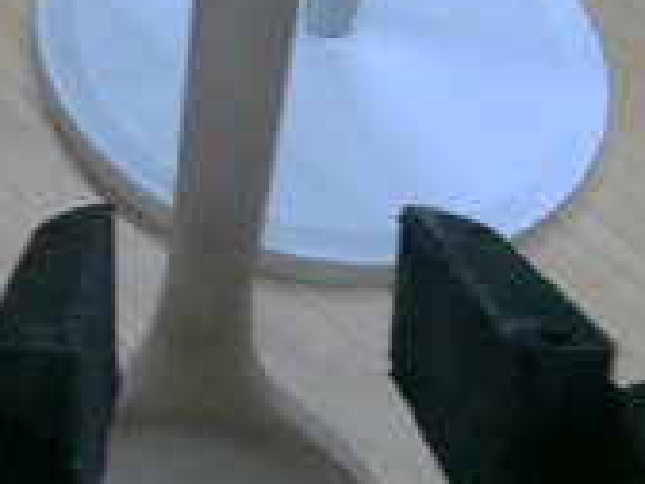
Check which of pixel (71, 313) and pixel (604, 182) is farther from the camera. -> pixel (604, 182)
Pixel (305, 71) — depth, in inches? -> 11.5 in
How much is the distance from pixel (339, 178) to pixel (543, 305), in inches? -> 7.4 in
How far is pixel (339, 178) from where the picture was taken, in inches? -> 10.6 in
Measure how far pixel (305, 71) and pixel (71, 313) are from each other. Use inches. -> 8.9 in
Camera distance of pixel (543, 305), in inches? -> 3.3 in
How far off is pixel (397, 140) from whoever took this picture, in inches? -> 11.2 in
